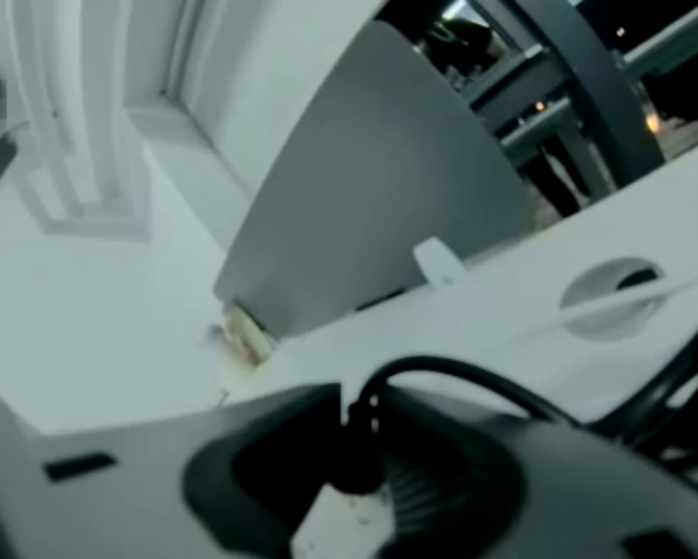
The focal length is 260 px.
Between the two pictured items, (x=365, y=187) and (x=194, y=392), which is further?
(x=194, y=392)

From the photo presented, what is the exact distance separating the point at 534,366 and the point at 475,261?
0.506ft

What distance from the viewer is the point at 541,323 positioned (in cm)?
14.4

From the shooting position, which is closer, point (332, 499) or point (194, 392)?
point (332, 499)

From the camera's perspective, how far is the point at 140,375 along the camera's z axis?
1071mm

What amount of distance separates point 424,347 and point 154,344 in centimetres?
143.9

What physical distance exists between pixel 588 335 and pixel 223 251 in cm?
84.0

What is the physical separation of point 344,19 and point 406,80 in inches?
15.99

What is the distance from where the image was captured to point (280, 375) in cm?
45.3

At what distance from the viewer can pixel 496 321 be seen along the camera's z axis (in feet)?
0.59

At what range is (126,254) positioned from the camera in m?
1.20

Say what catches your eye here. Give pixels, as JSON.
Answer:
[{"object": "white plug", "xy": [337, 542]}, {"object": "black cable", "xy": [489, 385]}]

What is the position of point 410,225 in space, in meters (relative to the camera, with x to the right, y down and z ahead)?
(0.066, -0.059, 0.273)

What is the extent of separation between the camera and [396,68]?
180mm

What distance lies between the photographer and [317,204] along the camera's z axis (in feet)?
1.07

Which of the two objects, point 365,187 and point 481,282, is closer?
point 481,282

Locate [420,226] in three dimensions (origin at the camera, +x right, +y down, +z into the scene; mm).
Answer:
(76, -56, 267)

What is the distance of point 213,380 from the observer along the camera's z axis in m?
1.26
